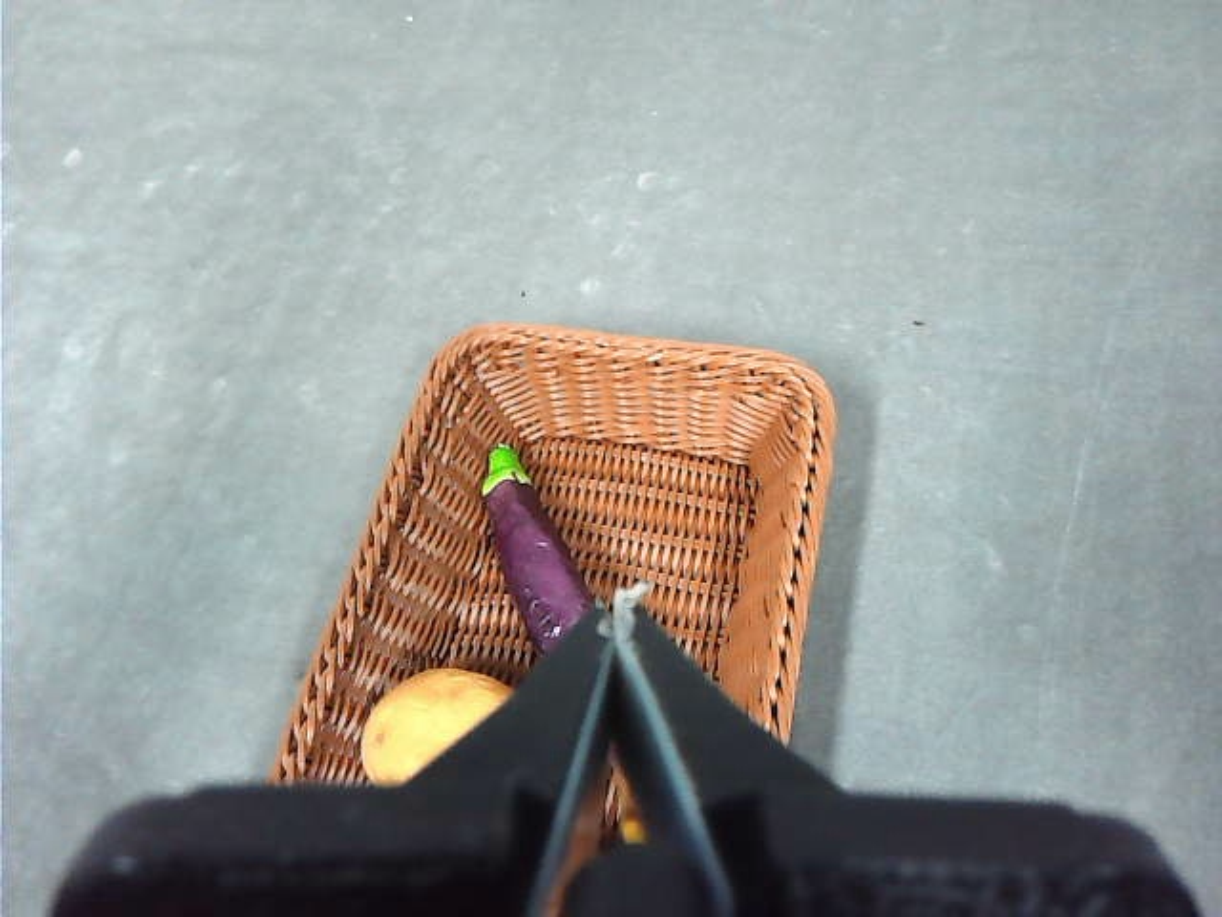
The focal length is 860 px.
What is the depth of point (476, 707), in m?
0.332
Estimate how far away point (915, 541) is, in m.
0.411
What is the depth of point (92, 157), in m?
0.609
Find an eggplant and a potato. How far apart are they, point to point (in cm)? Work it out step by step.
Eggplant: pixel (531, 554), depth ≈ 37.9 cm
Potato: pixel (430, 719), depth ≈ 33.2 cm
Gap in the image plane ≈ 6.7 cm
Depth gap = 37.9 - 33.2 = 4.7 cm
Distance = sqrt(gap in the image plane^2 + depth gap^2) = sqrt(6.7^2 + 4.7^2) = 8.2 cm
